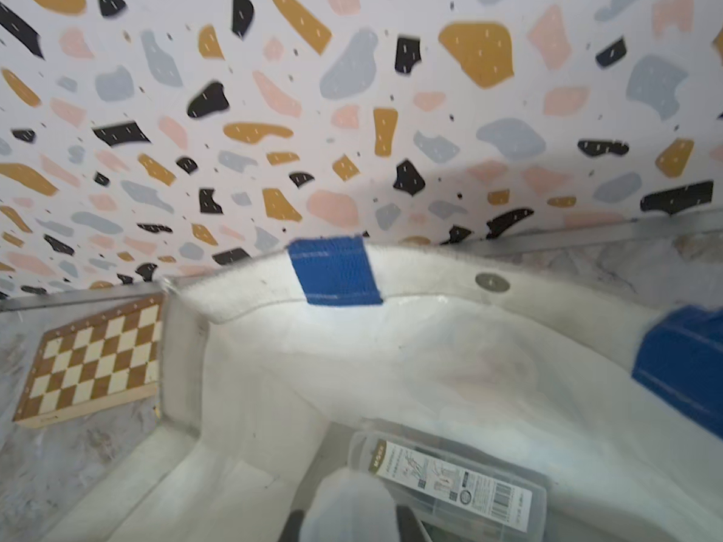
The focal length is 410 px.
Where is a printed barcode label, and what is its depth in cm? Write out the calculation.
Location: (401, 464)
Opposite edges: (373, 456), (529, 512)
Span in the image = √((529 − 373)² + (512 − 456)²) = 166 px
True span ≈ 10.9 cm
Depth = focal length × true span / span in the image = 410 × 10.9 / 166 = 26.9 cm
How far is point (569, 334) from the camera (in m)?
0.158
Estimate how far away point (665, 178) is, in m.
0.371
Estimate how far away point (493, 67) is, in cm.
31.1
